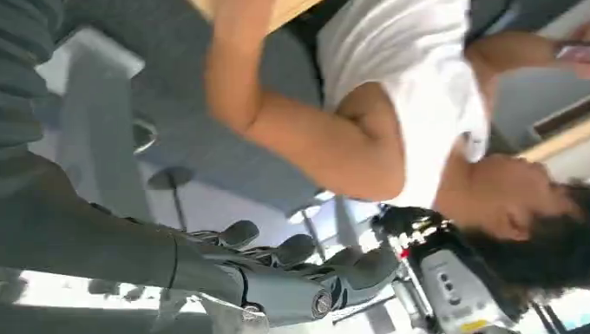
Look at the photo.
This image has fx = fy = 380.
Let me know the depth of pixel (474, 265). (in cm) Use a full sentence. Pixel (474, 265) is at a depth of 157 cm.
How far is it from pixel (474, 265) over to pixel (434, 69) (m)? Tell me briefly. Straight-line distance, pixel (474, 265) to pixel (434, 69): 1.17 m.
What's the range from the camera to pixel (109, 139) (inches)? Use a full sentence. In this image, the depth of pixel (109, 139) is roughly 48 in.
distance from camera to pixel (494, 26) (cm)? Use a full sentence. The camera is separated from pixel (494, 26) by 101 cm.
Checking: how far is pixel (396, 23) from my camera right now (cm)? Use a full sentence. Pixel (396, 23) lies at roughly 70 cm from the camera.
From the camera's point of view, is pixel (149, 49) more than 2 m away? nope
